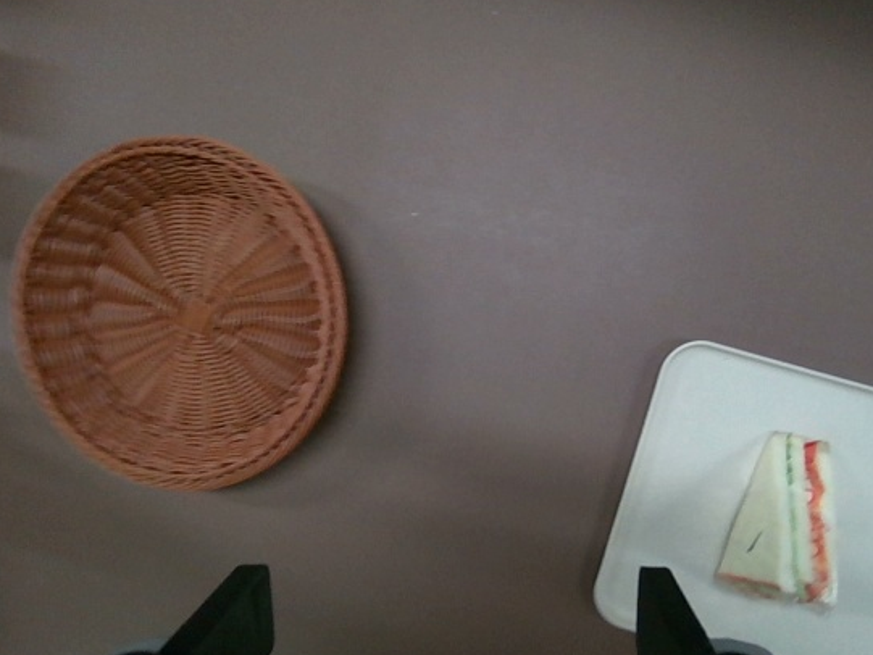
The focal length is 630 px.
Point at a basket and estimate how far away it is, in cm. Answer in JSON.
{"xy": [181, 308], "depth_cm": 55.7}
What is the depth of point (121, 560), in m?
0.60
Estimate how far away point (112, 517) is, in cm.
59.5
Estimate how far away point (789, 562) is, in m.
0.46
